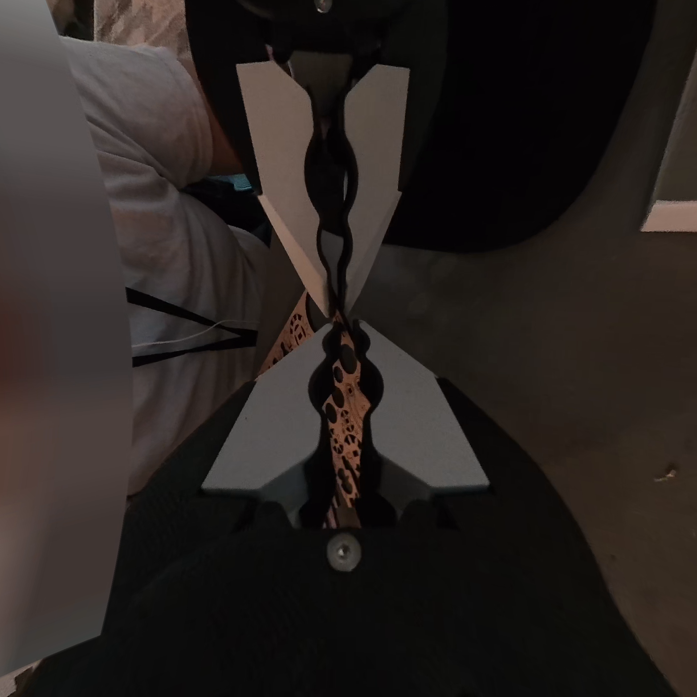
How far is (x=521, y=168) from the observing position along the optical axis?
129 mm

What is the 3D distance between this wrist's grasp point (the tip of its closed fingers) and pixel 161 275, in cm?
22.9

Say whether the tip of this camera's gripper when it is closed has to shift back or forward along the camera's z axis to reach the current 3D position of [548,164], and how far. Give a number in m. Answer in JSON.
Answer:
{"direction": "back", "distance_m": 0.030}

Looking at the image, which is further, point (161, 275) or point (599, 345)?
point (161, 275)

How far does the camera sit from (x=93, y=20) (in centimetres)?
281.8

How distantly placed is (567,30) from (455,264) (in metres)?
0.096

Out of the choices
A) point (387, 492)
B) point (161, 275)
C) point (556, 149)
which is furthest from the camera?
point (161, 275)

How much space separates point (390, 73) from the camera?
0.109 meters

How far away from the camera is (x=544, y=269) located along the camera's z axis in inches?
5.42

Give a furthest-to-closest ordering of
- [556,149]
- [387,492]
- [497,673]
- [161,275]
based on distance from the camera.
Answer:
1. [161,275]
2. [556,149]
3. [387,492]
4. [497,673]

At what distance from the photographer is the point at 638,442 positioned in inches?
4.76

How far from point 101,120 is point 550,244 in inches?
13.74

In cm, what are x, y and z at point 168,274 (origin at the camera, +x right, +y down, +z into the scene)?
(-17.7, -7.3, 28.8)

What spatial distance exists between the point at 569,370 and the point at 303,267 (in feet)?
0.431

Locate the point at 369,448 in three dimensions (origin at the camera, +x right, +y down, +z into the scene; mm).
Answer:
(5, 25, 73)

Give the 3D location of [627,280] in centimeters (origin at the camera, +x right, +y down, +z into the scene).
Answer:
(11.5, -2.8, 12.0)

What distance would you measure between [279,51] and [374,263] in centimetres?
11.4

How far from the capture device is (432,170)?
0.504ft

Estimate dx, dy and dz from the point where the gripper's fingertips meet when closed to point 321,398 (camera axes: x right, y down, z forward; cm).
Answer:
(-0.8, 3.1, -4.8)

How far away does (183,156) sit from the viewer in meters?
0.298

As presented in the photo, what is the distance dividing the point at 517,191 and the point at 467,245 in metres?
0.029

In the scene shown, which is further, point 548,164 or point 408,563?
point 548,164

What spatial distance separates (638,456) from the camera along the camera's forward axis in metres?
0.121

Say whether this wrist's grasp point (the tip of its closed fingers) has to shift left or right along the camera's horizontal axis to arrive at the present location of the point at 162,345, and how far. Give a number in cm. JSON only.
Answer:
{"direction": "left", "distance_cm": 18.1}

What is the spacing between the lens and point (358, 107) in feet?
0.366

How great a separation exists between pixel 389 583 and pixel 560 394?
13.0 centimetres

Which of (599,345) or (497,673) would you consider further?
(599,345)
